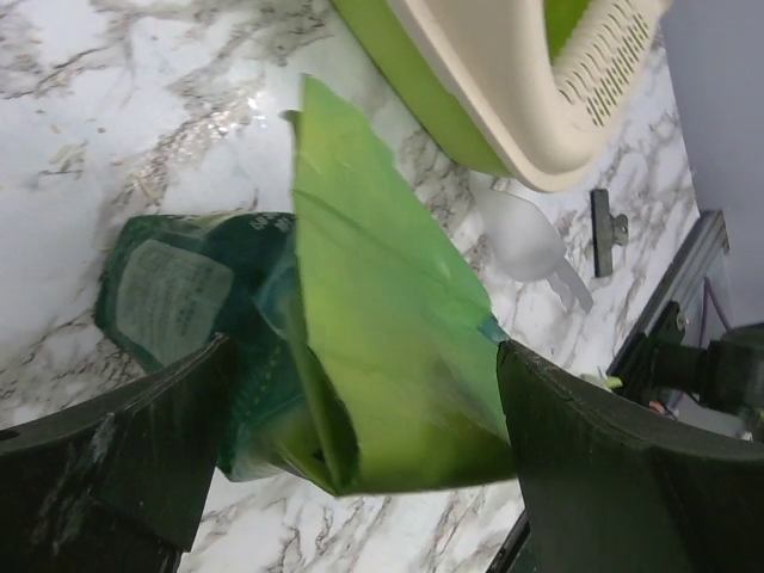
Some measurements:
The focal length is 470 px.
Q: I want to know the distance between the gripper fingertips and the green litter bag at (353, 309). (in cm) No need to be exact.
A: 3
